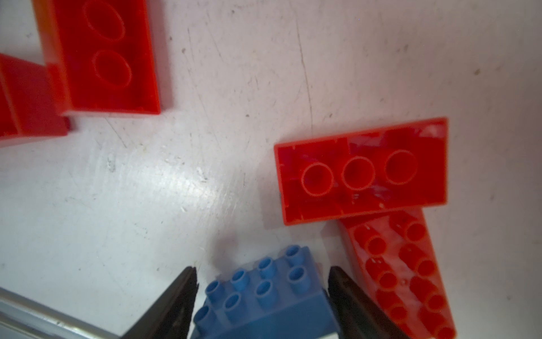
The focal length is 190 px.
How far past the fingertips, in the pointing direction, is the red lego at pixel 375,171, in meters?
Around 0.005 meters
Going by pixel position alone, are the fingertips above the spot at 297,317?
Yes
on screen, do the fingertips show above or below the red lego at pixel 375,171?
Below
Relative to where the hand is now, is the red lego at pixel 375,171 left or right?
Right
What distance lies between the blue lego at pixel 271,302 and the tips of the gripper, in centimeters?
Around 1.3 centimeters
